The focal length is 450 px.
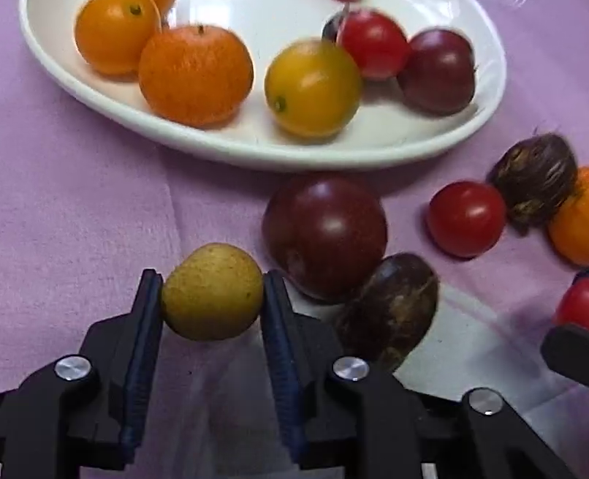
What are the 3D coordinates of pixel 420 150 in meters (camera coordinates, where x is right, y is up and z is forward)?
(0.045, 0.029, 0.150)

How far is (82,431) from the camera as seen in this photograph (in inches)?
2.63

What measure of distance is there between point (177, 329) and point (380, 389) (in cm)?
5.9

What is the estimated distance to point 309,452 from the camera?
0.07 m

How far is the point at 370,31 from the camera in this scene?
0.17m

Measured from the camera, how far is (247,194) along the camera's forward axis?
0.17 metres

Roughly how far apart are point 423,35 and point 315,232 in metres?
0.11

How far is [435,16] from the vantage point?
0.812 feet

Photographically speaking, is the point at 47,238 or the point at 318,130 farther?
the point at 318,130

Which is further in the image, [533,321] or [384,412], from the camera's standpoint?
[533,321]

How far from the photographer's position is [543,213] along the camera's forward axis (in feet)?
0.58

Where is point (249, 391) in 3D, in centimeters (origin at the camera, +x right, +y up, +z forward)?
(-1.3, -4.9, 13.7)

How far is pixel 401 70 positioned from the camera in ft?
0.60

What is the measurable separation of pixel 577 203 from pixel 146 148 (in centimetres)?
19.0

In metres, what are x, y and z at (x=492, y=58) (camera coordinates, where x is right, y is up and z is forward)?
(0.107, 0.087, 0.204)

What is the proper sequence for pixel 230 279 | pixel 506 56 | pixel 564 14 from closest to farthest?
pixel 230 279, pixel 506 56, pixel 564 14

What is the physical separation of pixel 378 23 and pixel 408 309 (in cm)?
11.5

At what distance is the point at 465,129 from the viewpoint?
161 mm

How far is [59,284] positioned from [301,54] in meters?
0.12

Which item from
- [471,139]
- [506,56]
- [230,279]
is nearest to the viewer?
[230,279]

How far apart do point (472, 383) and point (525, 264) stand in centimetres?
6.4

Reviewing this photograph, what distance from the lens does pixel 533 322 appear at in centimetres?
17.3
